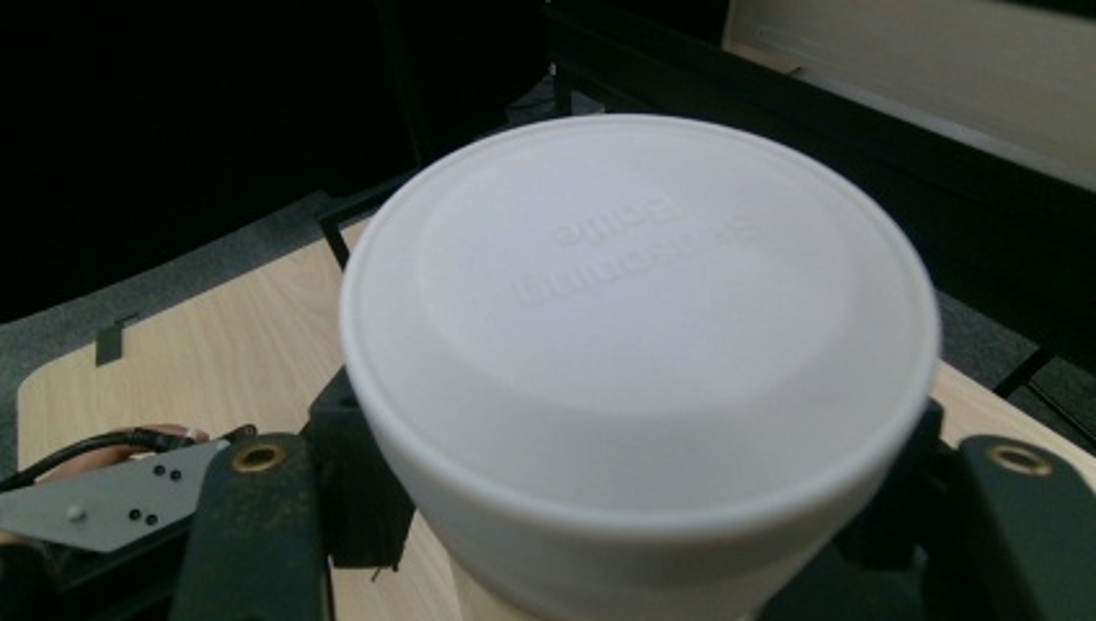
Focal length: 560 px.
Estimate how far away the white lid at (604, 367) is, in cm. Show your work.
Real size ~ 6.8 cm
Endpoints: (347, 367), (934, 367)
Size in the image = 934 - 347 = 587 px
Distance = focal length * real size / size in the image = 560 * 6.8 / 587 = 6.5 cm
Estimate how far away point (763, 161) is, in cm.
9.0
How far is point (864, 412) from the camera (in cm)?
6.1
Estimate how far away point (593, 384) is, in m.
0.064
